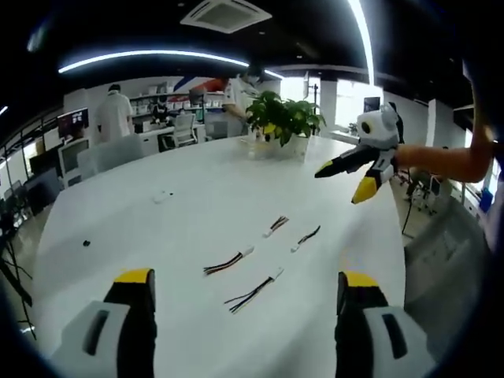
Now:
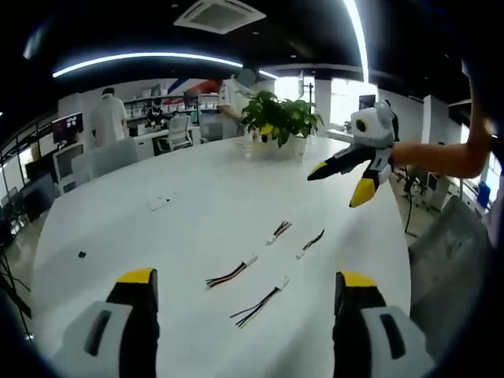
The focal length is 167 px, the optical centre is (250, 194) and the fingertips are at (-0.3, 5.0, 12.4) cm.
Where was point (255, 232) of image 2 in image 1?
[252, 226]
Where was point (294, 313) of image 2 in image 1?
[286, 302]
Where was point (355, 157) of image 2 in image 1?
[361, 157]
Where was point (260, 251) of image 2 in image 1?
[256, 243]
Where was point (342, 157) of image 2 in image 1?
[347, 157]
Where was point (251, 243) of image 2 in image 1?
[247, 235]
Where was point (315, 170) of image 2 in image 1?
[321, 168]
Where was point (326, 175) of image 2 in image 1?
[332, 173]
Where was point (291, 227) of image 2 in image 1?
[288, 222]
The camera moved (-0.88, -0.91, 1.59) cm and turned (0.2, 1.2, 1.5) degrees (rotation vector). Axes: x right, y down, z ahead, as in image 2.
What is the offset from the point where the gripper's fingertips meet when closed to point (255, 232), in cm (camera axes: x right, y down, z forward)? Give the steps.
Match in image 1: (252, 226)
Lens distortion: small
Without the rotation = (252, 226) rotated by (-0.2, -1.2, -1.5) degrees = (249, 227)
Shift in x = 249 - 255 = -6 px, too small to triangulate
Estimated depth ≈ 31.1 cm
Right of the camera = (x - centre x) · depth / focal length = (255 - 250) · 31.1 / 167 = 0.9 cm
Down from the camera = (y - centre y) · depth / focal length = (232 - 194) · 31.1 / 167 = 7.1 cm
Offset = (right, down, depth) - fingertips = (0.9, 7.1, 31.1) - (-0.3, 5.0, 12.4) = (1.2, 2.1, 18.7) cm
Between the fingers? no
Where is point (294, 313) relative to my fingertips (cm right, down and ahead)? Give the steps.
Match in image 1: (286, 302)
Lens distortion: too large to triangulate
Estimated depth ≈ 16.6 cm
Right of the camera ≈ 5.5 cm
Down from the camera ≈ 15.0 cm
Offset = (right, down, depth) - fingertips = (5.5, 15.0, 16.6) - (-0.3, 5.0, 12.4) = (5.8, 10.0, 4.2) cm
Between the fingers? no
